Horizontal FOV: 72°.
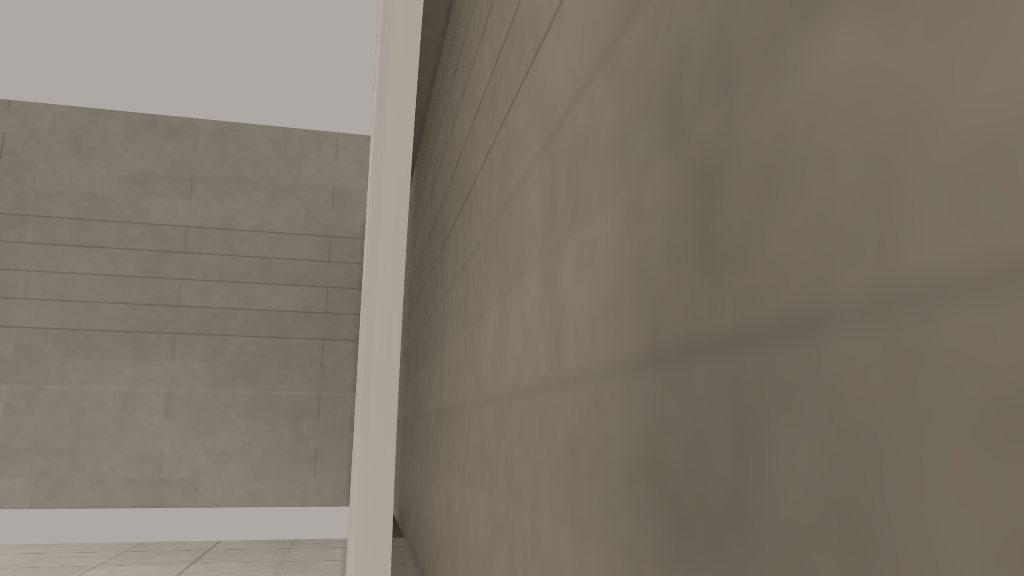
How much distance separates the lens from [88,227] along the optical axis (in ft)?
29.145

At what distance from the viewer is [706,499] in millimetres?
1015

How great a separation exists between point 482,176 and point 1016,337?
8.935 feet

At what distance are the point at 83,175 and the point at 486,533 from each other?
8659 millimetres

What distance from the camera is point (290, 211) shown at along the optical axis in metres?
9.467

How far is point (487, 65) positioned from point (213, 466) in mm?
7245

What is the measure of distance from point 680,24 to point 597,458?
856 mm

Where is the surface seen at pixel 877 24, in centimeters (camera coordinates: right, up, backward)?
(37.5, 27.0, -72.4)

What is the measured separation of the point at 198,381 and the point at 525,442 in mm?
7818

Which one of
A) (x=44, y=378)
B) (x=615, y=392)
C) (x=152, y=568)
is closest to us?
(x=615, y=392)

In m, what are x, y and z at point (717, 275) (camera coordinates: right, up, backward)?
(0.297, 0.018, -1.021)

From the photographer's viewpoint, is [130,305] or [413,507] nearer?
[413,507]

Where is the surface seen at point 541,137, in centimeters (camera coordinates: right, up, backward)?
(8.8, 45.1, -211.8)

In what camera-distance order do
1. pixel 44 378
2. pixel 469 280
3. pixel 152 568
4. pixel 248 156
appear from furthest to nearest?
1. pixel 248 156
2. pixel 44 378
3. pixel 152 568
4. pixel 469 280

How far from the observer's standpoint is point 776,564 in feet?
2.760

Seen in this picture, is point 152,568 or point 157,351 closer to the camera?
point 152,568

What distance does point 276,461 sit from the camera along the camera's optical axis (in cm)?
882.0

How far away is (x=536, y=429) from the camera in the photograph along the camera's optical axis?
1.981 metres

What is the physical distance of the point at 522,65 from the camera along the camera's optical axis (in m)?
2.449

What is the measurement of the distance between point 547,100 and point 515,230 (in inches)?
19.59

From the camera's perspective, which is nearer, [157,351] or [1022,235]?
[1022,235]

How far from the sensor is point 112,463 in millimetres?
8425

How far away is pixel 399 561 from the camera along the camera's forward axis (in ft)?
16.862
